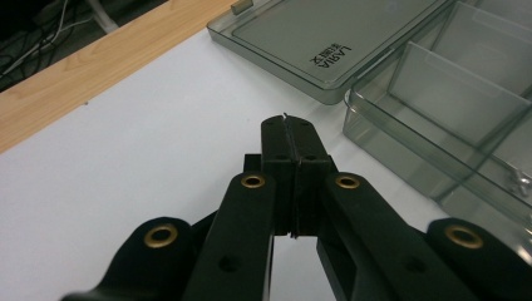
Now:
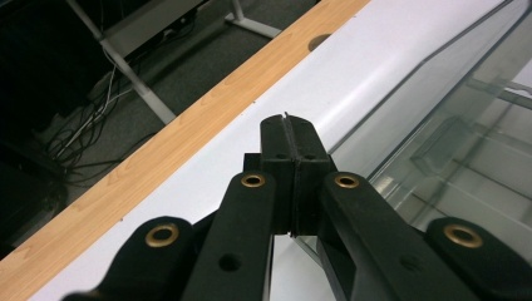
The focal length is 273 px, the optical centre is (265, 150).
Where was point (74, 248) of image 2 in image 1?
[10, 142]
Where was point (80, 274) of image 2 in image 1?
[19, 167]
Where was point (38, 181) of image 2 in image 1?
out of view
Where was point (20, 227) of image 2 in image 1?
out of view
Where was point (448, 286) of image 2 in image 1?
on the gripper
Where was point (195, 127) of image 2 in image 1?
[191, 13]
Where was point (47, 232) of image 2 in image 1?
out of view
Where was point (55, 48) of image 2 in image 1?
out of view
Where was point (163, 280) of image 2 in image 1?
on the gripper
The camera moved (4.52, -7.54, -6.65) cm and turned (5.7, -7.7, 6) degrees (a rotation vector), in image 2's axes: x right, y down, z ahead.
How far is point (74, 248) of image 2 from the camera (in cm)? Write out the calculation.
In image 1: (10, 142)
Lens distortion: small
With the camera's turn undone = (10, 142) rotated by (-5.7, 7.7, -6) degrees = (72, 191)
Disparity in y = 191 - 248 = -57 px
Pixels from centre = 191 - 150 = 41 px
Depth = (focal length * move down - pixels from centre * move ahead) / disparity = (273 * (-7.54) - 41 * (-6.65)) / (-57) = (-2058.42 - (-272.65)) / (-57) = -1785.77 / (-57) = 31.3 cm
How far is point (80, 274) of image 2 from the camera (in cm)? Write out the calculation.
In image 1: (19, 167)
Lens distortion: small
With the camera's turn undone = (19, 167) rotated by (-5.7, 7.7, -6) degrees = (80, 213)
Disparity in y = 213 - 274 = -61 px
Pixels from centre = 213 - 150 = 63 px
Depth = (focal length * move down - pixels from centre * move ahead) / disparity = (273 * (-7.54) - 63 * (-6.65)) / (-61) = (-2058.42 - (-418.95)) / (-61) = -1639.47 / (-61) = 26.9 cm
